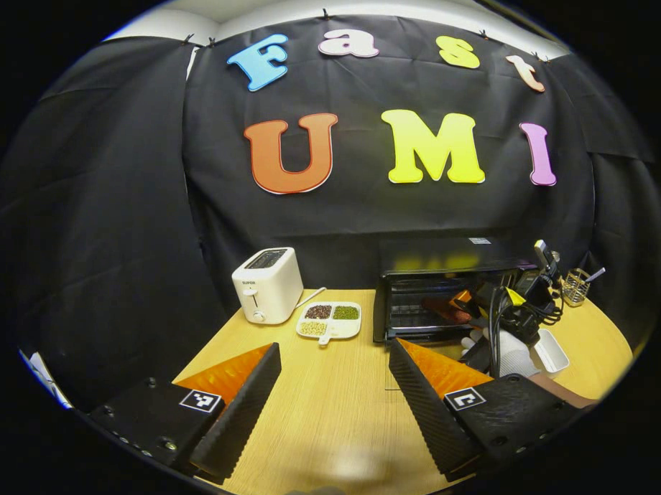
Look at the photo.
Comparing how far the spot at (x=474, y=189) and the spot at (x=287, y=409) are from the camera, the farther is the spot at (x=474, y=189).
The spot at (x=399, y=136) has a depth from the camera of 62 centimetres.
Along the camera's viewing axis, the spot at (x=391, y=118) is 60 centimetres out.
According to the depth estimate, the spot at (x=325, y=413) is 28 centimetres from the camera.
